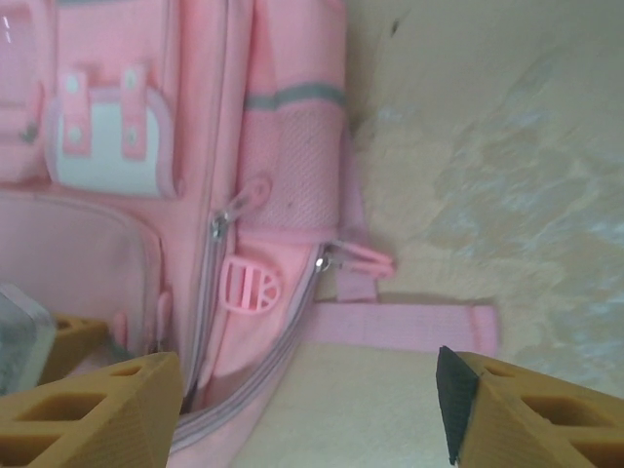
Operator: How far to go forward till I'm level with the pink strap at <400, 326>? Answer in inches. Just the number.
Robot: 4.3
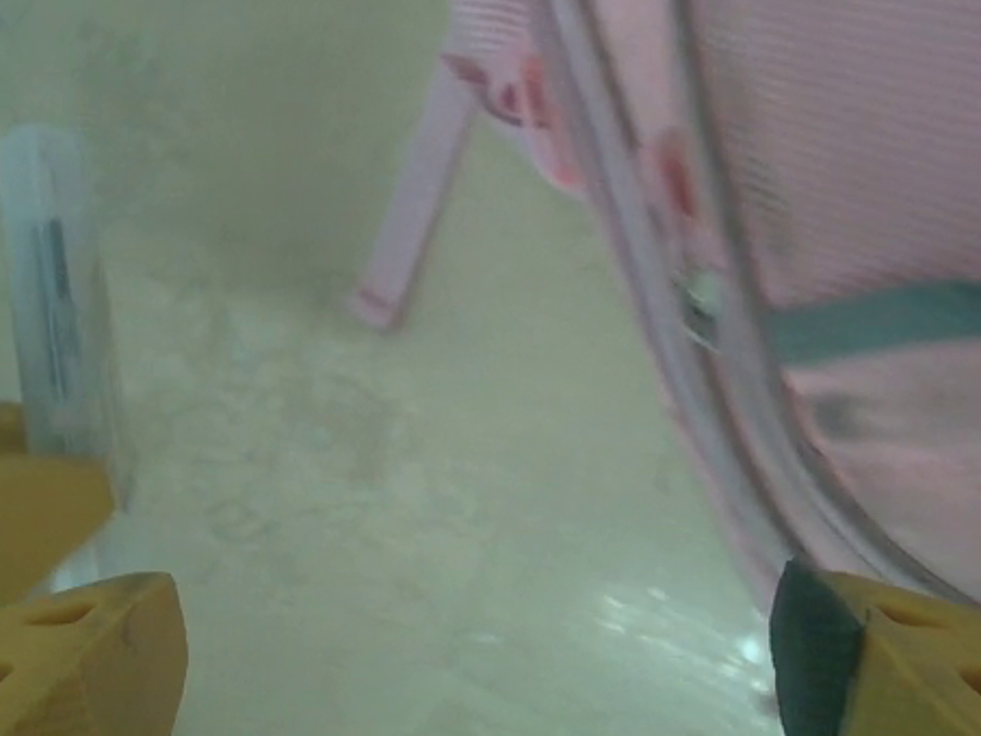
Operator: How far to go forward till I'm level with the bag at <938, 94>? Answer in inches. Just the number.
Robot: 2.0
